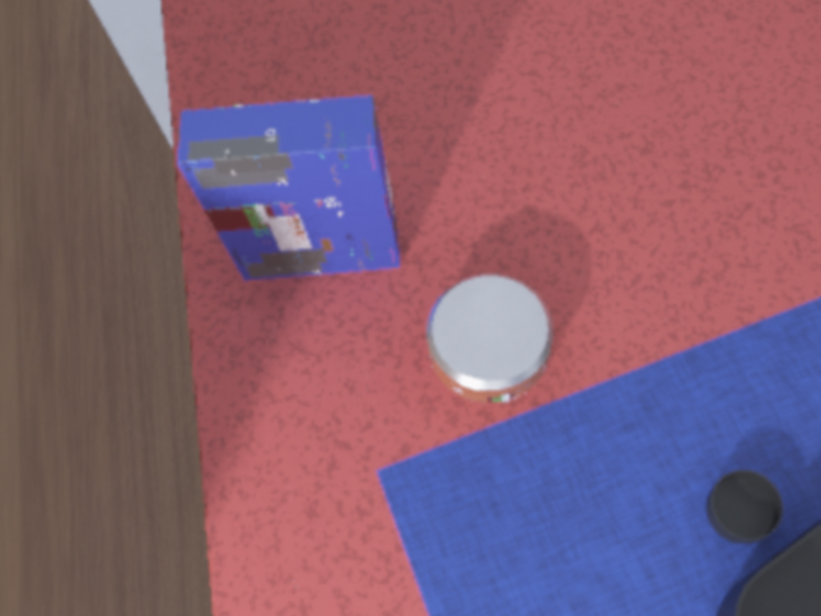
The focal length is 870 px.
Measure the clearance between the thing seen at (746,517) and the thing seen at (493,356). 13.3 centimeters
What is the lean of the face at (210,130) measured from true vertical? 90°
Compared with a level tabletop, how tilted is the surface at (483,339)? 0°
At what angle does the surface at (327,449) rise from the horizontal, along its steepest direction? 0°
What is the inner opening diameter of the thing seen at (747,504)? 4.2 centimeters
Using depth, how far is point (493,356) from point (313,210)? 15.0 centimeters
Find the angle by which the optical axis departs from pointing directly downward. 26°
